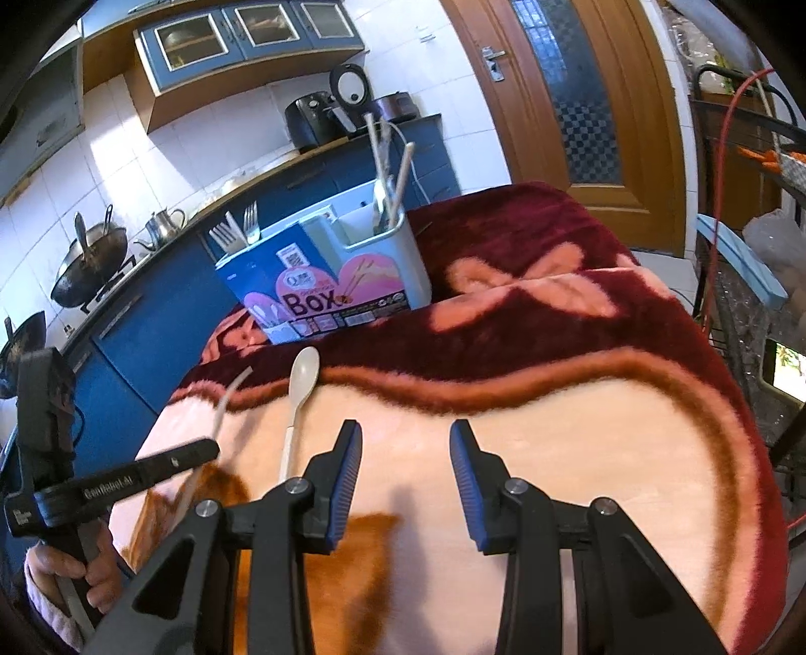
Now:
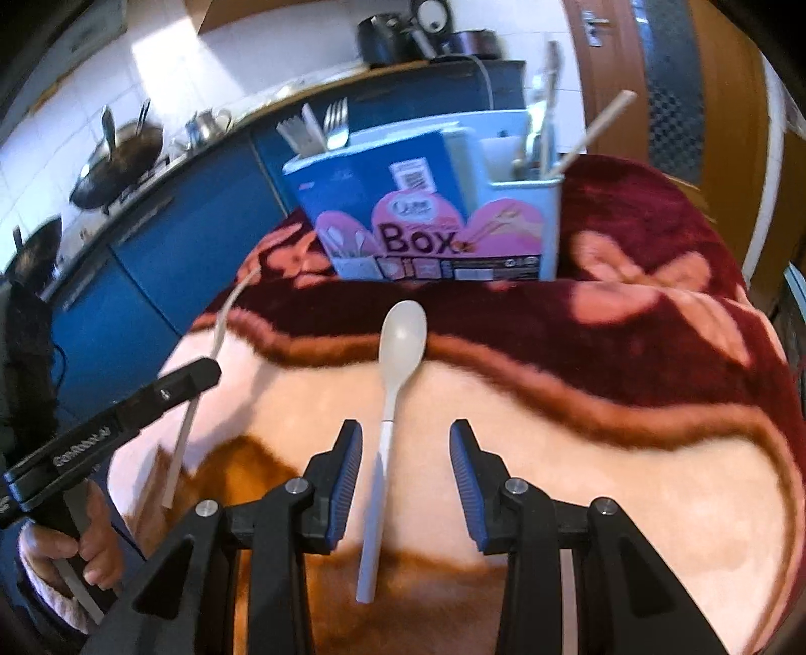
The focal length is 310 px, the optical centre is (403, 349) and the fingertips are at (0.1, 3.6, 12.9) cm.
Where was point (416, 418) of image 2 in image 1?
[313, 425]
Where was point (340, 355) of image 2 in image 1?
[267, 396]
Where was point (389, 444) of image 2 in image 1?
[290, 442]
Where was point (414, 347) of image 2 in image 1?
[310, 378]
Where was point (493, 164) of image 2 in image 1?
[357, 229]
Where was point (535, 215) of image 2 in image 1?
[386, 261]
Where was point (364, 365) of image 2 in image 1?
[282, 398]
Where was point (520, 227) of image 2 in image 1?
[377, 274]
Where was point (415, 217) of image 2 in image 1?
[303, 286]
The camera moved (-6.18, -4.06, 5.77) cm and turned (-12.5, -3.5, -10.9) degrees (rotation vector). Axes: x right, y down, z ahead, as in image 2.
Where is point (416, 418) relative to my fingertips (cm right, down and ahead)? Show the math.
In image 1: (313, 425)
Lens distortion: too large to triangulate
Depth: about 15.6 cm
Right of the camera = (x - centre x) * depth / focal length = (416 - 403) * 15.6 / 310 = 0.7 cm
Down from the camera = (y - centre y) * depth / focal length = (418 - 349) * 15.6 / 310 = 3.5 cm
From the fingertips = (right, down, depth) - fingertips = (0.7, 3.5, 15.6) - (0.1, 3.6, 12.9) = (0.6, -0.1, 2.7) cm
Is that point where the fingertips would close? no
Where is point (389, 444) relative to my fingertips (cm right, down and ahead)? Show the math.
In image 1: (290, 442)
Lens distortion: small
Without the rotation = (290, 442) rotated by (12.5, 3.5, 10.9) degrees = (306, 351)
Shift in y = 351 - 444 = -93 px
Pixels from centre = 351 - 349 = 2 px
Depth = (focal length * move down - pixels from centre * move ahead) / shift = (310 * (-4.06) - 2 * 5.77) / (-93) = (-1258.6 - 11.54) / (-93) = -1270.14 / (-93) = 13.7 cm
Right of the camera = (x - centre x) * depth / focal length = (389 - 403) * 13.7 / 310 = -0.6 cm
Down from the camera = (y - centre y) * depth / focal length = (444 - 349) * 13.7 / 310 = 4.2 cm
From the fingertips = (right, down, depth) - fingertips = (-0.6, 4.2, 13.7) - (0.1, 3.6, 12.9) = (-0.7, 0.6, 0.8) cm
Is that point where the fingertips would close? maybe
